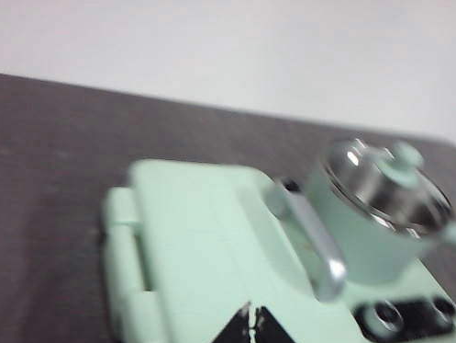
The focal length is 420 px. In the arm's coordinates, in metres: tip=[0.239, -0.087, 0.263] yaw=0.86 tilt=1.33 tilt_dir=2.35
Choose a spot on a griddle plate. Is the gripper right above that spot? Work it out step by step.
Griddle plate: at (201, 262)
Spot straight below the gripper: below the picture
Error right in the picture ≈ -0.001 m
Error up in the picture ≈ 0.175 m
Picture right, in the arm's axes = (cos(yaw), sin(yaw)) = (cos(0.86), sin(0.86)) = (0.652, 0.758)
Picture up, in the arm's axes = (-sin(yaw), cos(yaw)) = (-0.758, 0.652)
Move = error right × picture right + error up × picture up = -0.001 × (0.652, 0.758) + 0.175 × (-0.758, 0.652) = (-0.133, 0.113) m
Target = tip + move = (0.239, -0.087) + (-0.133, 0.113) = (0.106, 0.026) m
Length of the move = √((-0.133)² + 0.113²) = 0.175 m
Lined up (within 0.02 m)? 0.175 ≥ 0.02, so no
